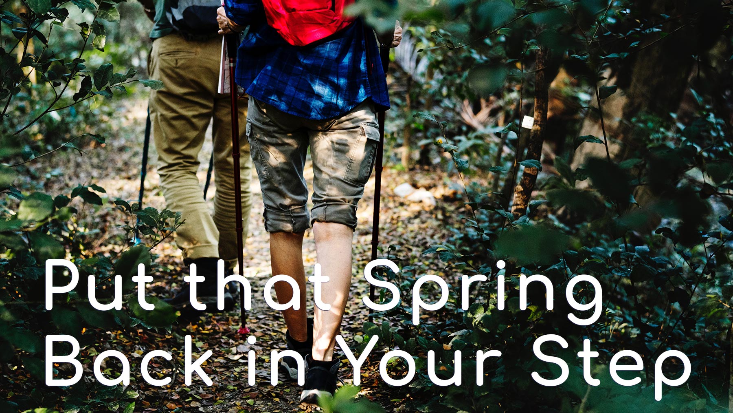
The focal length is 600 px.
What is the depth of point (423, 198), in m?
5.836
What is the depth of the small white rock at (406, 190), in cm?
605.9
